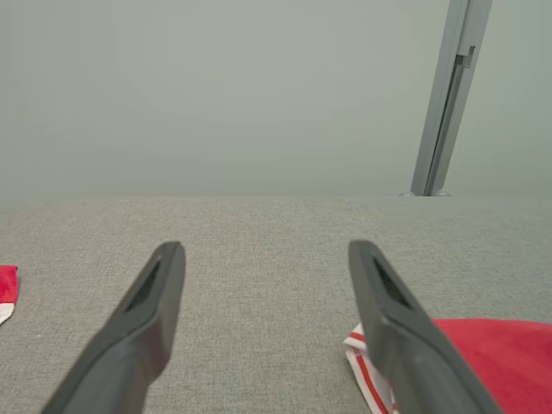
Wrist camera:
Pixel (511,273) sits 33 cm from the camera.
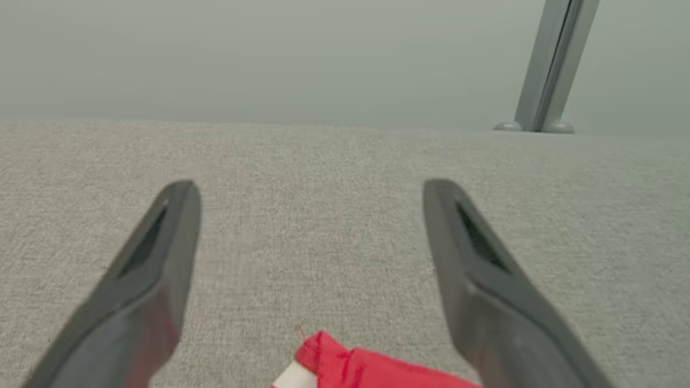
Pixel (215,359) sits 22 cm from the camera.
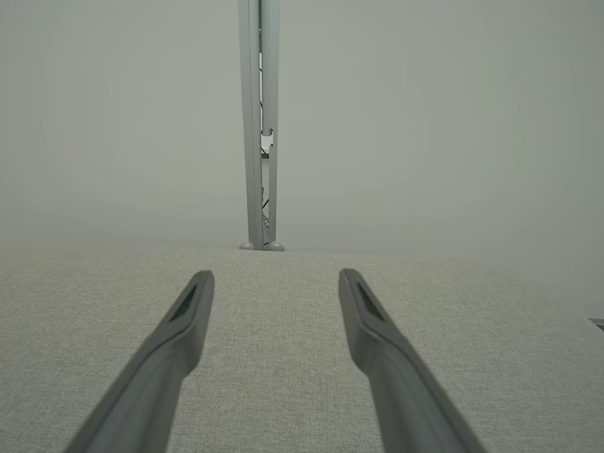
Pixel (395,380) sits 7 cm from the camera.
